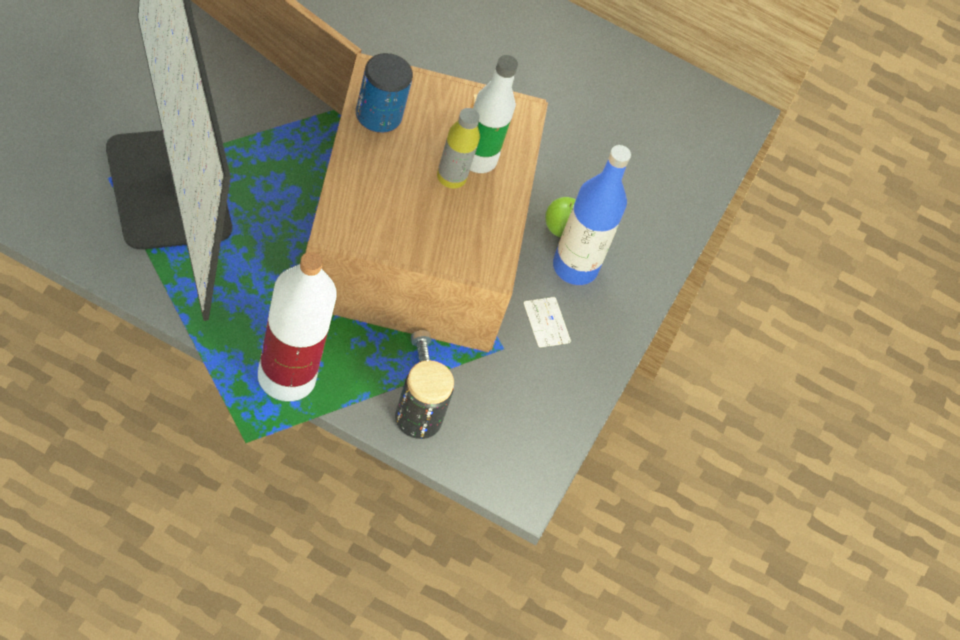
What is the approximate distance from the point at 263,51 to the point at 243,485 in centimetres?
97.8

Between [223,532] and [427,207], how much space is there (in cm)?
109.4

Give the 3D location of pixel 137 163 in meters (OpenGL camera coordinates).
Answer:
(-0.540, 0.247, -3.369)

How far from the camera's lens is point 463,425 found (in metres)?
3.236

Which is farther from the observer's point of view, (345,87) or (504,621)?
(504,621)

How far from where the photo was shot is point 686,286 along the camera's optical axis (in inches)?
164.10

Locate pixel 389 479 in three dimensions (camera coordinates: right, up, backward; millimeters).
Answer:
(-178, -314, -4204)

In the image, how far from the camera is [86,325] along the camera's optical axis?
4.263 metres

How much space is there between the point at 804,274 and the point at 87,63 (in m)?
1.833

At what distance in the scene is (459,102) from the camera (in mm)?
3361

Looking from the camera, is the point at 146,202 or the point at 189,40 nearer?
the point at 189,40

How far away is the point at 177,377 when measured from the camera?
423.8 cm

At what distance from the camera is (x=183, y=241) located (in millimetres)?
3306

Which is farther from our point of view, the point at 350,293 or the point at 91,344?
the point at 91,344

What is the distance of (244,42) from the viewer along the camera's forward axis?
3555mm

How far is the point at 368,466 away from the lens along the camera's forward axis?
4211 mm

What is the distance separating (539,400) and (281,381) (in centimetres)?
40.7
